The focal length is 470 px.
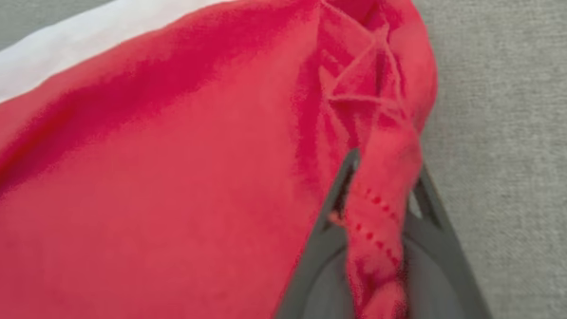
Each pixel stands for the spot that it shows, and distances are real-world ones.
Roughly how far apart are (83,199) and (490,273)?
0.382 feet

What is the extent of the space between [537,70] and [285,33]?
8.2 centimetres

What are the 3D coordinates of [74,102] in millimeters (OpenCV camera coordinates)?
(-64, -18, 158)

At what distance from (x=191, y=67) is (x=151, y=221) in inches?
1.95

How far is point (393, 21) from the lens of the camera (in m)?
0.133

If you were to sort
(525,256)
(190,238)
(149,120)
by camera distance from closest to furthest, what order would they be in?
(525,256) → (190,238) → (149,120)

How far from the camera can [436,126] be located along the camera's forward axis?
14.0 cm

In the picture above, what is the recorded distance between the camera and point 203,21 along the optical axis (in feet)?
0.508

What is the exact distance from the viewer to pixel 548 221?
11.6 cm

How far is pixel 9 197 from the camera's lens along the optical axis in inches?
6.26

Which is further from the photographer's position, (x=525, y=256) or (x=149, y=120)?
(x=149, y=120)

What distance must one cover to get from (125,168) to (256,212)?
0.046 meters

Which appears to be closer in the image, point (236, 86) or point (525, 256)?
point (525, 256)

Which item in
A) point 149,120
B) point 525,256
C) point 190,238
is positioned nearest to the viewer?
point 525,256

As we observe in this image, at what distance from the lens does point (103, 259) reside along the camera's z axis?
0.456 feet

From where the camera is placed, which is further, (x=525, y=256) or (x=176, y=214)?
(x=176, y=214)

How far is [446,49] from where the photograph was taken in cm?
15.4

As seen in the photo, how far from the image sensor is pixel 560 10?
0.147 metres

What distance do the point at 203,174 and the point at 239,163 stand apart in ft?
0.037

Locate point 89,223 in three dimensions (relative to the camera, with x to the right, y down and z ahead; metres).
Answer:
(-0.054, 0.018, 0.145)

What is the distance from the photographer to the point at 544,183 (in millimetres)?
120

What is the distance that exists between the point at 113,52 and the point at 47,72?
0.088 feet

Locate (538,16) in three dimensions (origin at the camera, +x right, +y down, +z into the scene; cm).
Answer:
(8.8, -5.0, 14.9)
